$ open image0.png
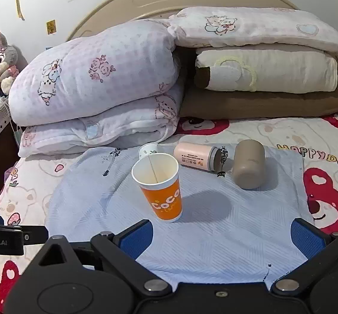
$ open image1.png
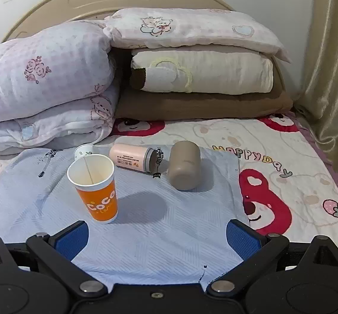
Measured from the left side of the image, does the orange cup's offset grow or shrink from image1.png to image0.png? Grow.
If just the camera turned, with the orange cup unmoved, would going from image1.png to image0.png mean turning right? No.
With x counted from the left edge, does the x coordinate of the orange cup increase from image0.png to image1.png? No.
